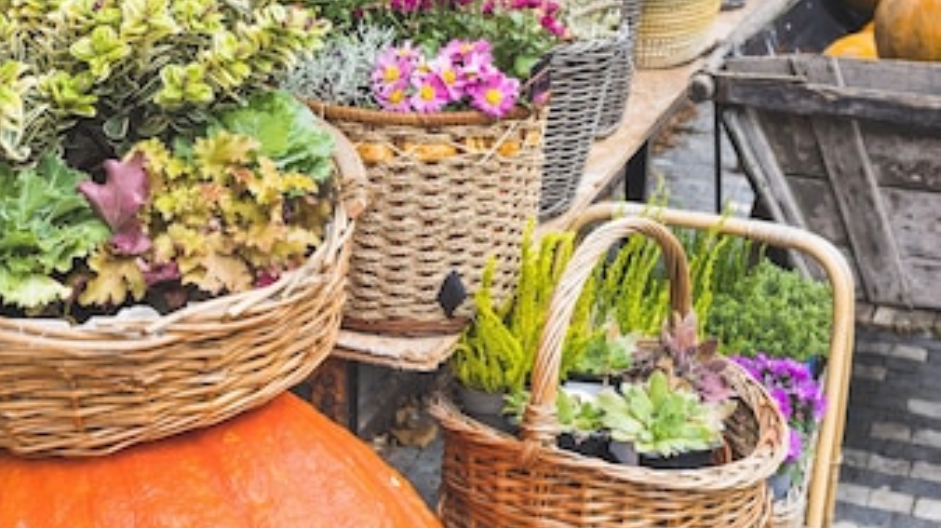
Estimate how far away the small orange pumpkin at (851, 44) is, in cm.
455.9
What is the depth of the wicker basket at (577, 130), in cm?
344.1
